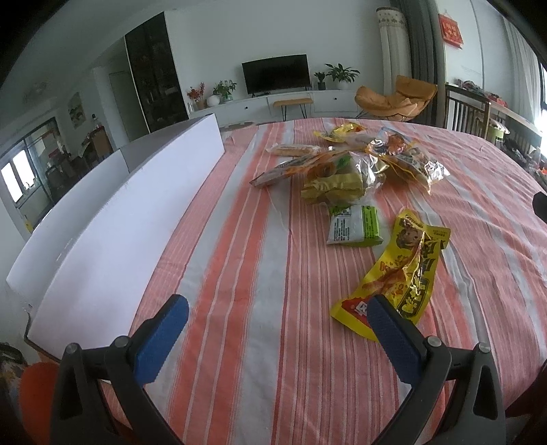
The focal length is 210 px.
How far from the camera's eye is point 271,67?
208.3cm

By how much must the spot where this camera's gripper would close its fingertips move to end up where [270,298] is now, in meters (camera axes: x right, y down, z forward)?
(-0.005, 0.019, 0.045)

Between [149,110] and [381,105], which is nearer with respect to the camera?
[381,105]

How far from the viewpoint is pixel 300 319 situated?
157mm

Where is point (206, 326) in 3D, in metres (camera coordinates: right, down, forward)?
(-0.060, 0.078, 0.161)

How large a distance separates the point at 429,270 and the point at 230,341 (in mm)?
182

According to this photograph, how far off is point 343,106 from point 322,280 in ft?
8.88

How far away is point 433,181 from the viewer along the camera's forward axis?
0.26m

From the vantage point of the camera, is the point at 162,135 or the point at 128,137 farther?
the point at 128,137

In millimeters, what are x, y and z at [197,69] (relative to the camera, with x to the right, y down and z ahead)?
(-1090, -2286, 2097)

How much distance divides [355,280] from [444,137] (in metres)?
0.63

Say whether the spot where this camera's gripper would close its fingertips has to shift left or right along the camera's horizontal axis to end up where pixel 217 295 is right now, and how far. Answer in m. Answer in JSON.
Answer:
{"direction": "left", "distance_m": 0.054}

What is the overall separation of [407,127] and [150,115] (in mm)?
3415

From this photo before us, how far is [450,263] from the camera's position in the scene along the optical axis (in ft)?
0.54

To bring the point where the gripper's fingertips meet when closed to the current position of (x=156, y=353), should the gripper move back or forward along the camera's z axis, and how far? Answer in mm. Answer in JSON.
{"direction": "back", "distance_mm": 64}

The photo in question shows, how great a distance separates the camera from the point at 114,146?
2.80m

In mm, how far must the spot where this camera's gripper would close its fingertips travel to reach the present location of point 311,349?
56

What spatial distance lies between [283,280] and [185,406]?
14.0 centimetres

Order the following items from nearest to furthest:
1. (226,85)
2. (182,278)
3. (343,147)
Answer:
(182,278)
(343,147)
(226,85)

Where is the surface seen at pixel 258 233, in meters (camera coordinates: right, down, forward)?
(-0.020, -0.002, 0.237)

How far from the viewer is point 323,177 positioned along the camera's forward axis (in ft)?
0.70

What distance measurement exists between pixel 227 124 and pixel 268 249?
2.83 m

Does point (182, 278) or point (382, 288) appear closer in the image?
point (382, 288)

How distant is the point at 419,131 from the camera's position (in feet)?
1.54

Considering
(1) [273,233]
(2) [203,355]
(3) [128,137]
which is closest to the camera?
(2) [203,355]

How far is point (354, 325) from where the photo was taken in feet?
0.47

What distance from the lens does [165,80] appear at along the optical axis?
2083 millimetres
